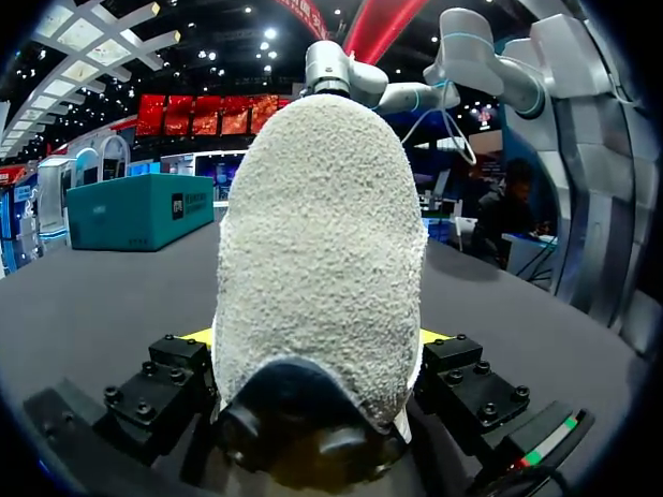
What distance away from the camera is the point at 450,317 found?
188mm

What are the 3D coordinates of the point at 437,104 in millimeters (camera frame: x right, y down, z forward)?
(341, -455, 561)

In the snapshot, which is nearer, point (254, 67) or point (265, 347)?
point (265, 347)

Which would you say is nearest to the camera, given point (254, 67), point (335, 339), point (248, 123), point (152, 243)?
point (335, 339)

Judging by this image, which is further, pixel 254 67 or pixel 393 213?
pixel 254 67

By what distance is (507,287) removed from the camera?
25.1 centimetres

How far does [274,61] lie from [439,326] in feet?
19.340

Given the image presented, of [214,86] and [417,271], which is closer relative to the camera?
[417,271]

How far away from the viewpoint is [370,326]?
0.055 metres

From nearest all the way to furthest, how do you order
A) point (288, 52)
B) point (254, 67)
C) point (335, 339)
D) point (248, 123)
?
point (335, 339) → point (288, 52) → point (254, 67) → point (248, 123)

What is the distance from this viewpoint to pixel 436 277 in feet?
0.949

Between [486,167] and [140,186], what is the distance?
5077 mm

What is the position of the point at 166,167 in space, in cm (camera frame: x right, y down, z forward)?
(-415.9, -203.2, 438.2)

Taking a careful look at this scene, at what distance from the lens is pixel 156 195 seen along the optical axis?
30.4 centimetres

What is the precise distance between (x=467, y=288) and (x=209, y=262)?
14.00 inches

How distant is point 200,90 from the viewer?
13.051ft

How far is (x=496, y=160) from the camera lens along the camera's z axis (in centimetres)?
333.9

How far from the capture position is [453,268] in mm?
326

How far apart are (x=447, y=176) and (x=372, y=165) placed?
2549 millimetres

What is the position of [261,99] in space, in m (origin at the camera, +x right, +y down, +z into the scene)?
(-1.803, -3.878, 4.783)

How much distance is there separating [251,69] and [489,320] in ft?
20.171

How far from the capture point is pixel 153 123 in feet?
12.569

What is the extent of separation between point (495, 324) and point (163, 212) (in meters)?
0.518
